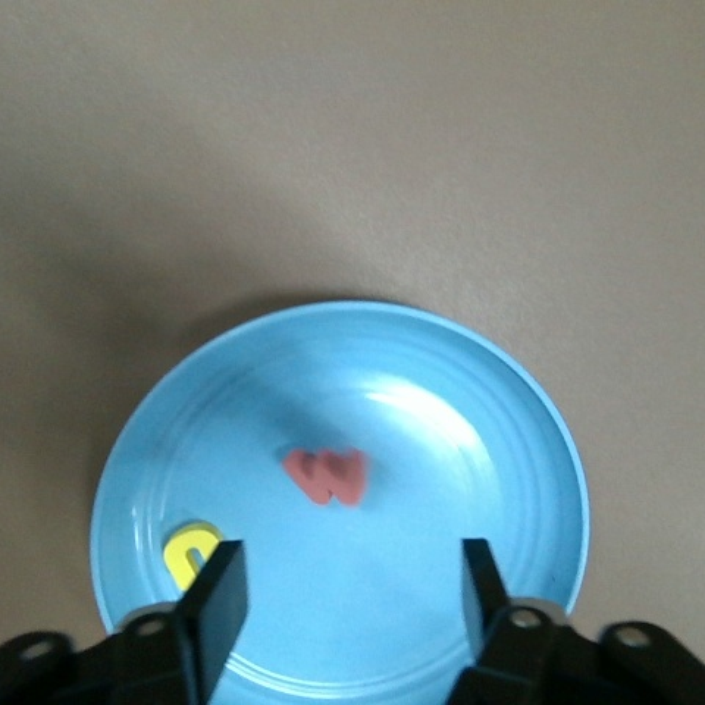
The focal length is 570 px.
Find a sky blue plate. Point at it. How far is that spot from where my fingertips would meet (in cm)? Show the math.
Where the fingertips would meet: pixel (353, 561), depth ≈ 16.4 cm
Sky blue plate: pixel (356, 601), depth ≈ 24.7 cm
Ahead = object depth - fingertip depth = 24.7 - 16.4 = 8.3 cm
Right of the fingertips ≈ -0.4 cm
Down from the fingertips ≈ 4.8 cm
Distance = √(ahead² + right² + down²) = √(8.3² + (-0.4)² + 4.8²) = 9.6 cm
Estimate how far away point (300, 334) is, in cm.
21.7
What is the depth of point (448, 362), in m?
0.229
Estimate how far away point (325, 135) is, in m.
0.221
